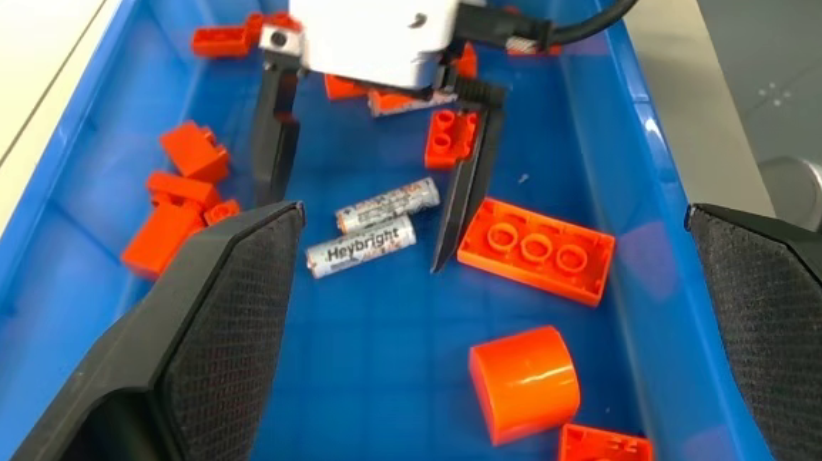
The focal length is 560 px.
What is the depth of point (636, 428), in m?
0.196
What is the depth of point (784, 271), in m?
0.069
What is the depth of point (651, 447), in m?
0.182
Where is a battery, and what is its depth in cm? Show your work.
Position in the image: (328, 258)
Edge pixels: (307, 265), (412, 229)
Apparent size = √((412 − 307)² + (265 − 229)²) = 111 px
True size ≈ 4.6 cm
Depth = focal length × true size / apparent size = 560 × 4.6 / 111 = 23.2 cm
